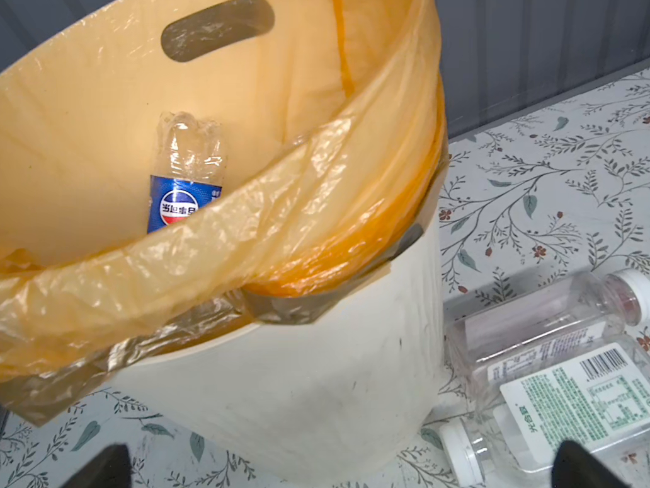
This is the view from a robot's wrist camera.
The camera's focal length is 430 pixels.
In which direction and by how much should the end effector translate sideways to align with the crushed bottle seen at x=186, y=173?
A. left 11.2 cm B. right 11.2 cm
A. left 11.2 cm

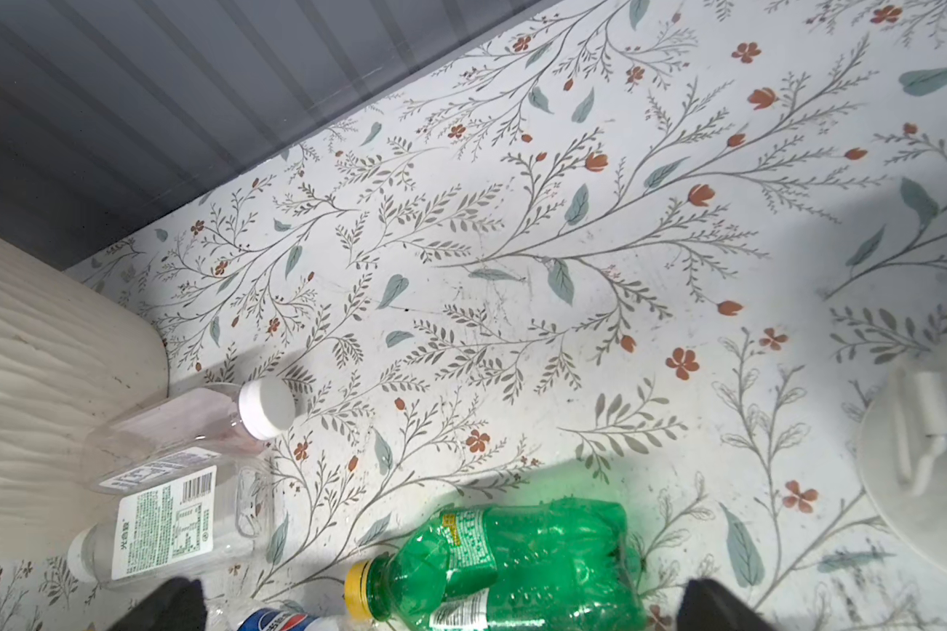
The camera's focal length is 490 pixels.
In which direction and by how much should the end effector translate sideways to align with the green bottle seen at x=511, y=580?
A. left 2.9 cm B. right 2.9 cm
B. right 2.9 cm

